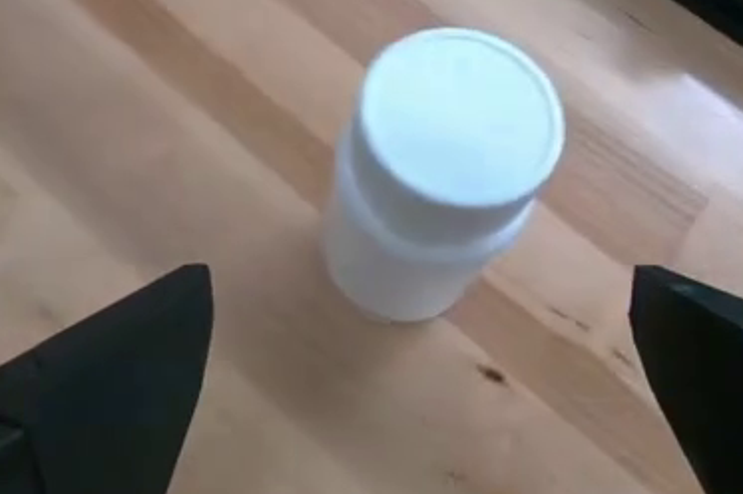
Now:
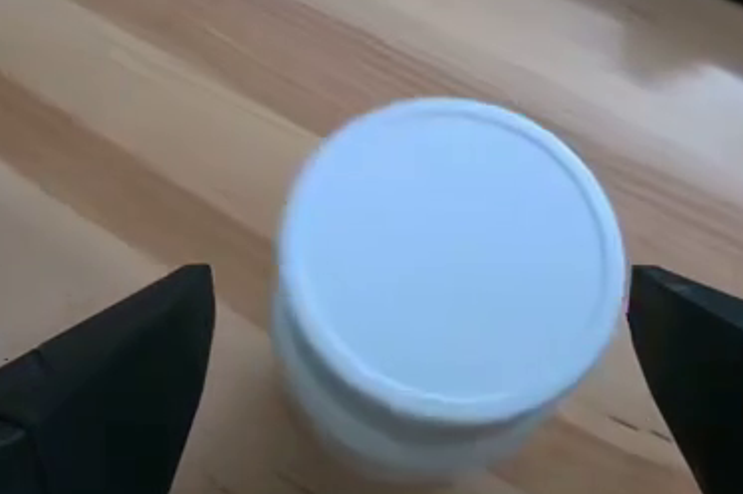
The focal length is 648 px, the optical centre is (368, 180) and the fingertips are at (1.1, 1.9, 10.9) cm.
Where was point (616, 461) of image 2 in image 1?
[543, 335]
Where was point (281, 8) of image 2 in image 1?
out of view
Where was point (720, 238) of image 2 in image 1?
[660, 200]
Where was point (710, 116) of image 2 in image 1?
[676, 112]
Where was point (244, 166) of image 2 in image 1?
[310, 83]
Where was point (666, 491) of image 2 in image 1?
[576, 363]
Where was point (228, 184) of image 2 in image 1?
[297, 94]
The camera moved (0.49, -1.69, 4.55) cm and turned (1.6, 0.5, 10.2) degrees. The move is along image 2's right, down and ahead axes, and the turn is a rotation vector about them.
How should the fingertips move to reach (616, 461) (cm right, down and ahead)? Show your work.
Same point in image 1: (543, 335)
Lens distortion: small
With the camera's turn undone = (543, 335) rotated by (-1.6, -0.5, -10.2) degrees = (564, 321)
Shift in y = 321 - 461 = -140 px
Pixels from centre = 321 - 180 = 141 px
Depth = (focal length * move down - pixels from centre * move ahead) / shift = (648 * (-1.69) - 141 * 4.55) / (-140) = (-1095.12 - 641.55) / (-140) = -1736.67 / (-140) = 12.4 cm
Right of the camera = (x - centre x) * depth / focal length = (616 - 368) * 12.4 / 648 = 4.7 cm
Down from the camera = (y - centre y) * depth / focal length = (461 - 180) * 12.4 / 648 = 5.4 cm
From the fingertips = (right, down, depth) - fingertips = (4.7, 5.4, 12.4) - (1.1, 1.9, 10.9) = (3.6, 3.5, 1.5) cm
Between the fingers? no
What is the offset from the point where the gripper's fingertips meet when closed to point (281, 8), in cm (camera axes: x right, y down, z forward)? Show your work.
Same point in image 1: out of view, so can't triangulate
Estimated depth: about 17.2 cm
Right of the camera = (x - centre x) * depth / focal length = (281 - 368) * 17.2 / 648 = -2.3 cm
Down from the camera = (y - centre y) * depth / focal length = (8 - 180) * 17.2 / 648 = -4.6 cm
From the fingertips = (right, down, depth) - fingertips = (-2.3, -4.6, 17.2) - (1.1, 1.9, 10.9) = (-3.4, -6.5, 6.3) cm
Between the fingers? no
